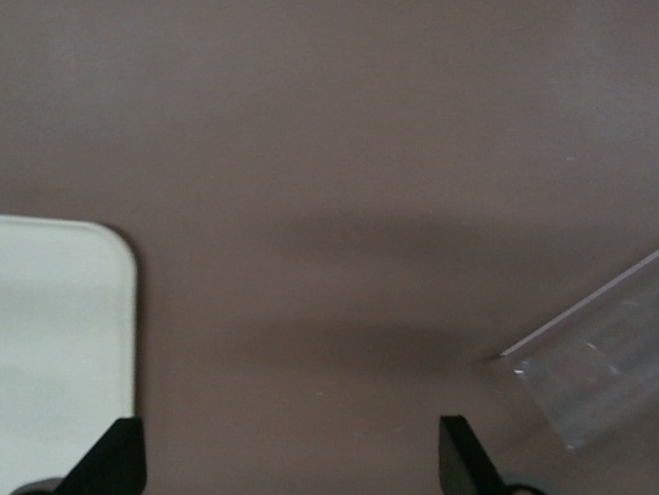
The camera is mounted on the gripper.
The depth of the tray at (20, 325) is 0.36 metres.
The depth of the spot at (508, 320) is 0.38 metres.
The spot at (115, 102) appears at a camera distance of 0.33 metres.
In this image, the depth of the spot at (360, 248) is roughly 0.36 metres.
The spot at (195, 34) sits 0.33 metres from the camera.
